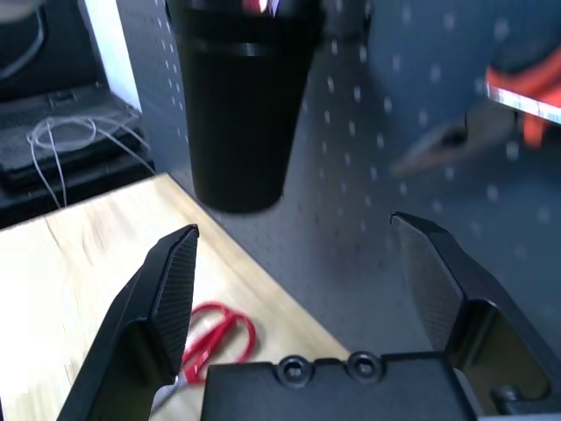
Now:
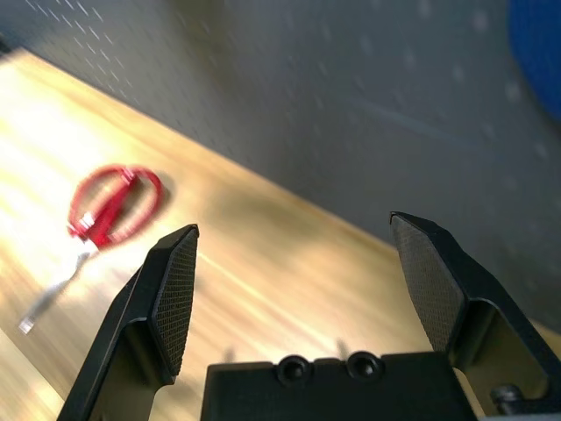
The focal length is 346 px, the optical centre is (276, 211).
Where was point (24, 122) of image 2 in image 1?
[151, 238]
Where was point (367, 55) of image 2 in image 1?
hidden
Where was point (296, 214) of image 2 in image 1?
hidden
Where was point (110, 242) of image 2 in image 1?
[201, 382]
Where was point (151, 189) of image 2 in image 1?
[245, 334]
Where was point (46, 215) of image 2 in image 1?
hidden
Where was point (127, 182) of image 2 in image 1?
[226, 323]
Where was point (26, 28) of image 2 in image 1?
[176, 163]
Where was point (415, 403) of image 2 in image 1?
on the gripper
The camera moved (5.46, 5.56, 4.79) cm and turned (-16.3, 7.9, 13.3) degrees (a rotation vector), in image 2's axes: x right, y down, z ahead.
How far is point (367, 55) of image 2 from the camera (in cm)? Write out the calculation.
Same point in image 1: hidden, so can't triangulate
Depth by eye: about 18.1 cm
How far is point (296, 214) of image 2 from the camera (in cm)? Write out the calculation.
Same point in image 1: hidden, so can't triangulate
Depth by eye: about 31.6 cm
